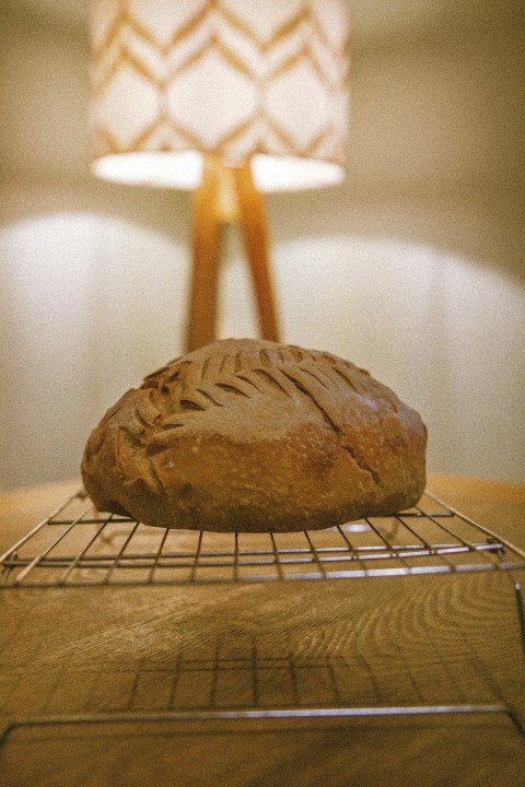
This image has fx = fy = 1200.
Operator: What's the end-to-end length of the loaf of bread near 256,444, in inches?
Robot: 8.7 inches
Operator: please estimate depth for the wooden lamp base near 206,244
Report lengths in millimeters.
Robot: 1212 millimeters
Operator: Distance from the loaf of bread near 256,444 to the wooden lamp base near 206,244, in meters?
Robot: 0.484 meters
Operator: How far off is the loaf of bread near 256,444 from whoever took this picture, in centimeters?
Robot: 76.8 centimeters
